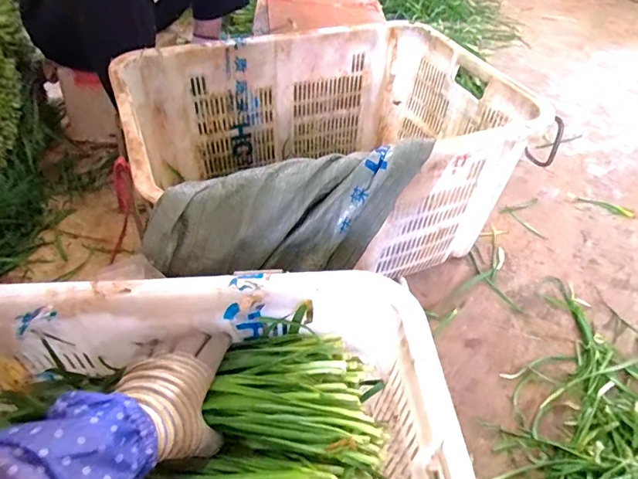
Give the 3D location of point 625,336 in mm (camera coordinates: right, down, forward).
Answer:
(569, 180, 812)

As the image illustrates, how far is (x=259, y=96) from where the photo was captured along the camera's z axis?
91.7 centimetres

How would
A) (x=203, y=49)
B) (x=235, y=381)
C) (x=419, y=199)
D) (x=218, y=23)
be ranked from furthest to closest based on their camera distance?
(x=218, y=23)
(x=203, y=49)
(x=419, y=199)
(x=235, y=381)

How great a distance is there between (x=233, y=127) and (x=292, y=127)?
137 millimetres

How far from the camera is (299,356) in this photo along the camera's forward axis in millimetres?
470

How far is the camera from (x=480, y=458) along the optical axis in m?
0.670

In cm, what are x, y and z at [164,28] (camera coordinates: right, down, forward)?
(-40.1, -54.5, 113.1)

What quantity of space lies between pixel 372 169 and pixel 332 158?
5.5 cm

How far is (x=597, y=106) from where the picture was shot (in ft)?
4.443

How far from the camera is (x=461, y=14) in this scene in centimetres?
178.9

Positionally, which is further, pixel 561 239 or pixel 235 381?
pixel 561 239

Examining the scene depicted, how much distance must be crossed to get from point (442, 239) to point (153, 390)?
59.4 centimetres

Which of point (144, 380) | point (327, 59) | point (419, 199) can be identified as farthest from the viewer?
point (327, 59)

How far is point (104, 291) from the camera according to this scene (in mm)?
433

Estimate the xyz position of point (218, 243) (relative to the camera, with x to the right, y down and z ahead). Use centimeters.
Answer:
(-12.3, 0.5, 53.3)

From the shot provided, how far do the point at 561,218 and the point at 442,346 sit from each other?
18.97 inches

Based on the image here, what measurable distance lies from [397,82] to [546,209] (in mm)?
467

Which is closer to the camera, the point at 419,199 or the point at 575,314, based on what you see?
the point at 419,199

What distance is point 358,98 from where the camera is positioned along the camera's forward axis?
1012 millimetres

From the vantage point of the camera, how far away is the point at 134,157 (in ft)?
1.877

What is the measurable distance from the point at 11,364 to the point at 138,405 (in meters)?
0.248

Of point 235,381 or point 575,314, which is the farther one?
point 575,314

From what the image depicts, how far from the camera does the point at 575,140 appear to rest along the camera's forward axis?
4.050 feet
